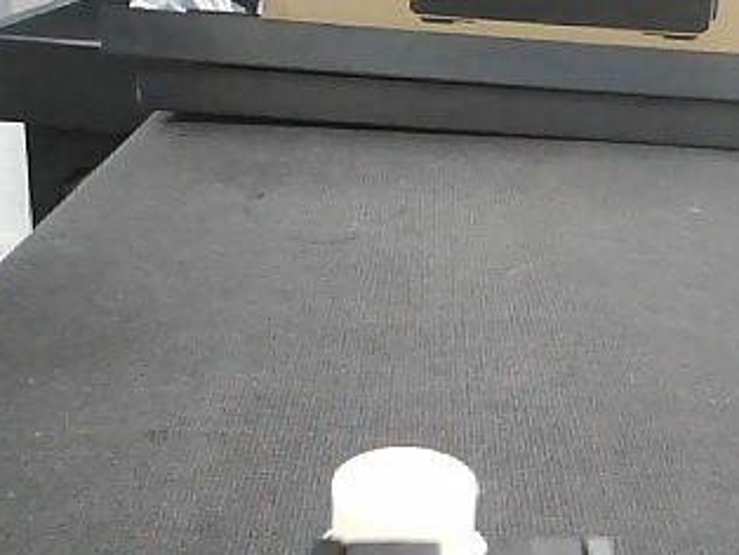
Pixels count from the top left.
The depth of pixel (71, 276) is 61 cm.
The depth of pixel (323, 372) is 50 cm.
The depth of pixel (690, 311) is 59 cm.
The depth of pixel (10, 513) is 40 cm.
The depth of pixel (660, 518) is 40 cm.
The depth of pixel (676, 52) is 87 cm.
